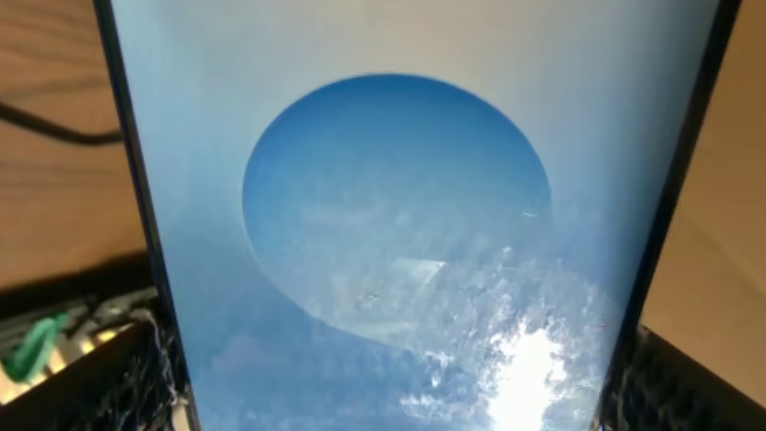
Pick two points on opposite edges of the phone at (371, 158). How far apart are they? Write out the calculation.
Physical size ≈ 7.6 cm
Opposite edges: (131, 158), (687, 158)
Size in pixels = 687 - 131 = 556 px
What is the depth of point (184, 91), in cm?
7.0
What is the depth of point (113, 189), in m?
0.34
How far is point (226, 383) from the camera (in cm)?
9.2
